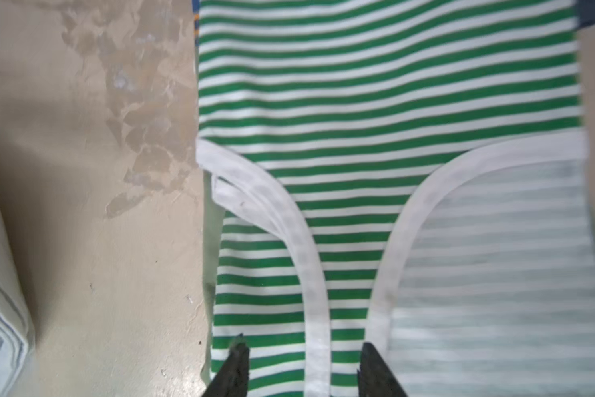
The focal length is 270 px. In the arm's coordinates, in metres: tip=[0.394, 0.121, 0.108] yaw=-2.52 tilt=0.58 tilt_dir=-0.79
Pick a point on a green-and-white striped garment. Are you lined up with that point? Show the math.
Green-and-white striped garment: pixel (365, 76)
Where the gripper would land: (316, 322)
Offset right in the picture ≈ 0.028 m
Offset up in the picture ≈ 0.129 m
Picture right, in the arm's axes = (cos(yaw), sin(yaw)) = (cos(-2.52), sin(-2.52)) = (-0.813, -0.582)
Picture up, in the arm's axes = (-sin(yaw), cos(yaw)) = (0.582, -0.813)
Move = offset right * picture right + offset up * picture up = 0.028 * (-0.813, -0.582) + 0.129 * (0.582, -0.813) = (0.052, -0.121) m
New position = tip + move = (0.394, 0.121) + (0.052, -0.121) = (0.446, 0.000) m
Length of the move = sqrt(0.052^2 + (-0.121)^2) = 0.132 m
Lined up (within 0.02 m)? 0.132 >= 0.02, so no
